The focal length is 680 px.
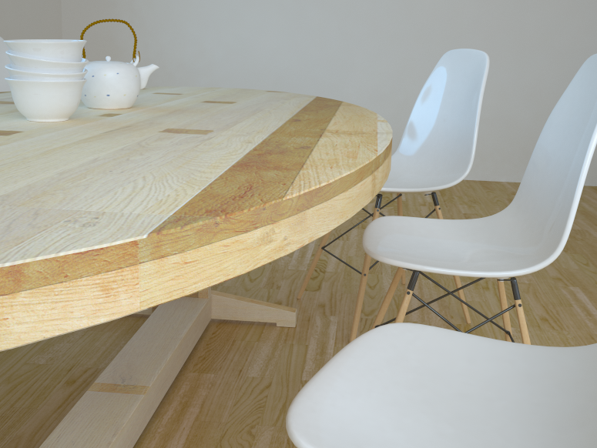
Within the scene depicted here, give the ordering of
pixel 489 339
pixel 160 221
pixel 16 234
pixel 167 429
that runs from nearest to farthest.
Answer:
1. pixel 16 234
2. pixel 160 221
3. pixel 489 339
4. pixel 167 429

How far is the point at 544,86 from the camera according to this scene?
14.8 feet

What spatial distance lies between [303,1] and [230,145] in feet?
12.2

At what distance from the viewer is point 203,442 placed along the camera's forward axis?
5.25 ft

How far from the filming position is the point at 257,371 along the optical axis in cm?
193

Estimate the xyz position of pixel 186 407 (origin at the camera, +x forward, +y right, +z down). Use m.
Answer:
(1.74, -0.28, 0.45)

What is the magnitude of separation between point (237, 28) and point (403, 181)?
108 inches

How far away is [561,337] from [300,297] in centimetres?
89

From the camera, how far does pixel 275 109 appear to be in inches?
68.3

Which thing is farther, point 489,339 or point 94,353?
point 94,353

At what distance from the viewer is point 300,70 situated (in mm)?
4673

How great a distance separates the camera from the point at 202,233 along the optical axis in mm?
646

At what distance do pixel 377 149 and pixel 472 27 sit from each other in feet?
12.2

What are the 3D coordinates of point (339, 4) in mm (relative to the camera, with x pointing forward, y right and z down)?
(4528, 277, -1496)

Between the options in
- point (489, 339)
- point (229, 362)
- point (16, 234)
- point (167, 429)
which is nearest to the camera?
point (16, 234)

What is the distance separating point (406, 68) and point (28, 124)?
3.63m

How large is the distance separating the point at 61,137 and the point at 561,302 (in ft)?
6.43

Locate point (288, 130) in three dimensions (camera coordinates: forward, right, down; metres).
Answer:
(1.33, -0.02, -0.18)

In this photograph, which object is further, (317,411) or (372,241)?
(372,241)

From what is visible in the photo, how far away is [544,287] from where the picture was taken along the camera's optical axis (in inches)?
104

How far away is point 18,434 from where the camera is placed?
162cm

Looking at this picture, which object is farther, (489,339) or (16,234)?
(489,339)

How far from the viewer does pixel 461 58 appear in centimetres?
228
